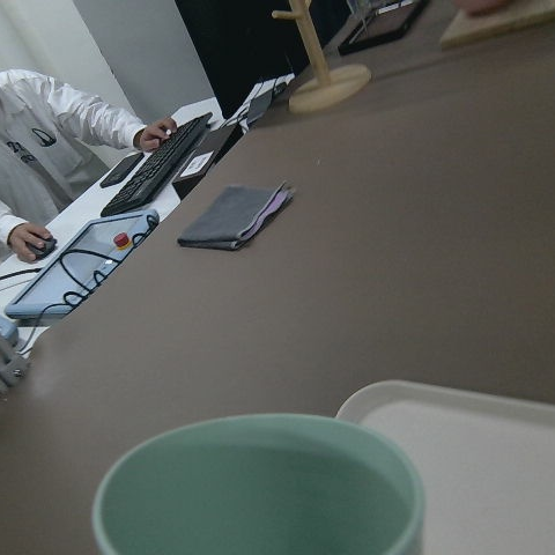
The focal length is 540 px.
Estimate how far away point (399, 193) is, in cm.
59.4
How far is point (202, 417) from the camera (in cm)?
45.0
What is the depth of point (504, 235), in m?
0.47
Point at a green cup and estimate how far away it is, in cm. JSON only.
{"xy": [295, 485], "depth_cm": 18.1}
